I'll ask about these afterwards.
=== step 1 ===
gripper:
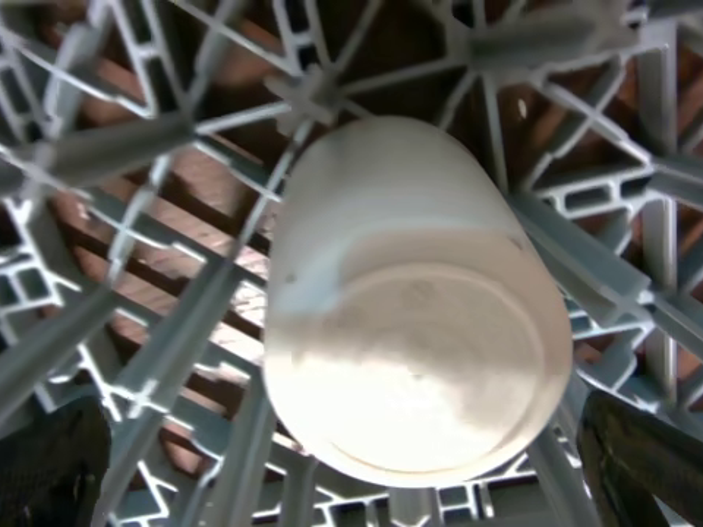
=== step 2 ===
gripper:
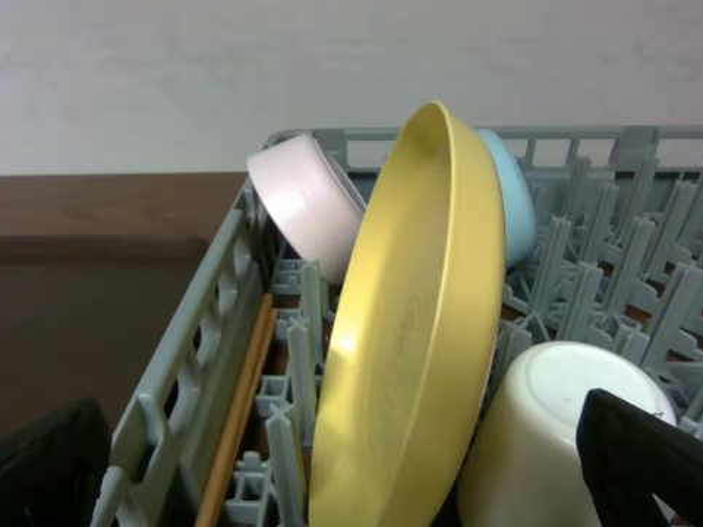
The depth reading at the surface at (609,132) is 43.7 cm.
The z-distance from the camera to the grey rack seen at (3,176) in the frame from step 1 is 9.1 cm.
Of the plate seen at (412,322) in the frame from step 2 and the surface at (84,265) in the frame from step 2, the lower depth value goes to the plate seen at (412,322) in the frame from step 2.
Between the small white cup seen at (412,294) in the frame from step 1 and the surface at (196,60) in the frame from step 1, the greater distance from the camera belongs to the surface at (196,60) in the frame from step 1.
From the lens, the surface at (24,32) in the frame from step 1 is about 15.0 cm away.
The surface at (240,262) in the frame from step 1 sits 18.6 cm from the camera.
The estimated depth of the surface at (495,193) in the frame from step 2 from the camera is 13.1 cm.
